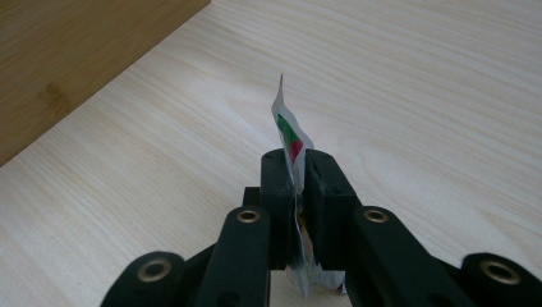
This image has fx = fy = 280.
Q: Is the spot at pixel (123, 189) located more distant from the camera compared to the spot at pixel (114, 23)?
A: no
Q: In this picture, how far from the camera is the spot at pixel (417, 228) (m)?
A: 0.141
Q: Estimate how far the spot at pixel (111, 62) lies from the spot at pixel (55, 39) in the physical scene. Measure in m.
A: 0.037
